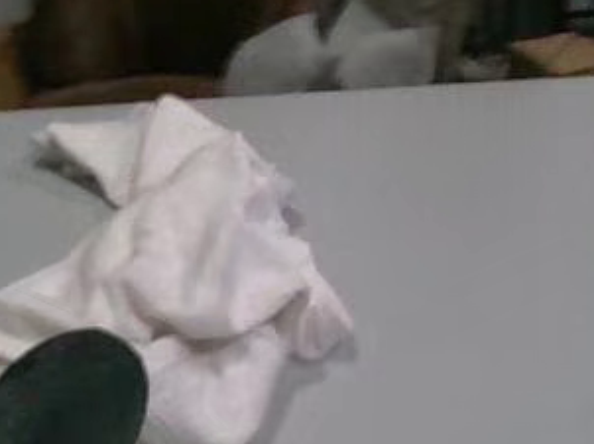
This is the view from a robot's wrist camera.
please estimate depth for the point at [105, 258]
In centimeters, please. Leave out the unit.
38.3

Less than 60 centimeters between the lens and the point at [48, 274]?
Yes

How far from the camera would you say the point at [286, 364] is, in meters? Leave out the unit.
0.353

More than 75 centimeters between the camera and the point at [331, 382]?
No

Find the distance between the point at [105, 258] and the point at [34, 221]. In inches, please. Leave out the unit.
6.5

